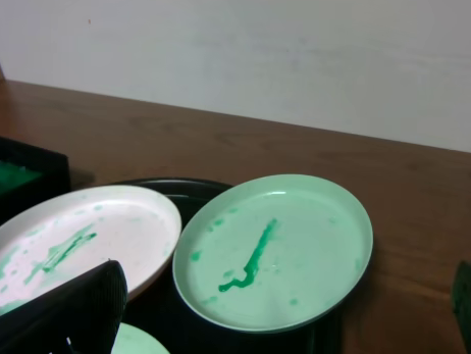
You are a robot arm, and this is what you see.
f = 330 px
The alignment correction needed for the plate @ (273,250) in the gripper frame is 1.1 cm to the left and 13.2 cm down.
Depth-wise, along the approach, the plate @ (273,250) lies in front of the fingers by 18.6 cm.
